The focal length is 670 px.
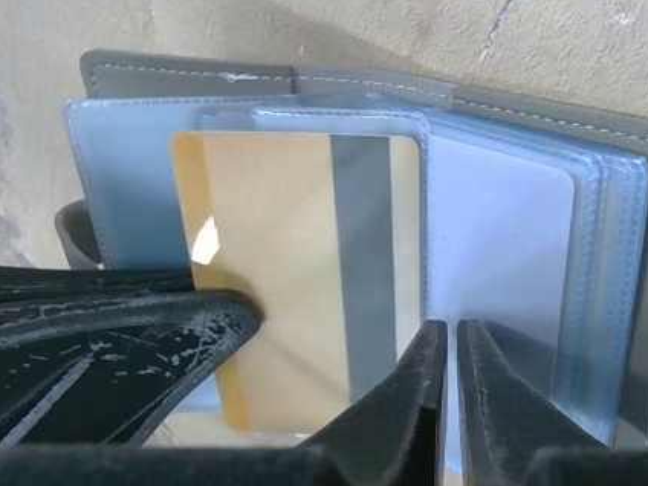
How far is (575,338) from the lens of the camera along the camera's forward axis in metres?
0.128

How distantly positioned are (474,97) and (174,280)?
0.271 feet

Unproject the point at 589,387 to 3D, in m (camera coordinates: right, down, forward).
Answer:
(0.056, 0.031, 0.132)

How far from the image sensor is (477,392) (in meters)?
0.096

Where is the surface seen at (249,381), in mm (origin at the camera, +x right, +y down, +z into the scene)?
(-18, 35, 175)

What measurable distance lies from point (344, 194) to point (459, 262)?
0.029 meters

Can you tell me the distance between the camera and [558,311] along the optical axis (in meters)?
0.128

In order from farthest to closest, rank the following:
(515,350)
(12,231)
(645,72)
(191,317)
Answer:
1. (12,231)
2. (191,317)
3. (515,350)
4. (645,72)

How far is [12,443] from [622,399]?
13.0 cm

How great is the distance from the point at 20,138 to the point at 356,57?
20.5 cm

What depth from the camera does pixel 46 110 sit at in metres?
0.286

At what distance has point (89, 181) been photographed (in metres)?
0.163

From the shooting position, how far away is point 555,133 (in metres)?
0.126

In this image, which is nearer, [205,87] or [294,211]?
[294,211]

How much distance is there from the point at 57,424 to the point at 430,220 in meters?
0.093

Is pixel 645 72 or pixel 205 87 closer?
pixel 645 72

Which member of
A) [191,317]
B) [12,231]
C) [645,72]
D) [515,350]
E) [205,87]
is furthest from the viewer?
[12,231]

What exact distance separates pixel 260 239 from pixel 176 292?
25 millimetres

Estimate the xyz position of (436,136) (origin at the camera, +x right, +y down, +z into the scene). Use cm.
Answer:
(2.3, -2.2, 13.6)

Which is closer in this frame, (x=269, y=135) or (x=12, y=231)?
(x=269, y=135)

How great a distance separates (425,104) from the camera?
0.485ft

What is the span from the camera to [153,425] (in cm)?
16.8

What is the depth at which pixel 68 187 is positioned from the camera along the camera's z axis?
29.8cm
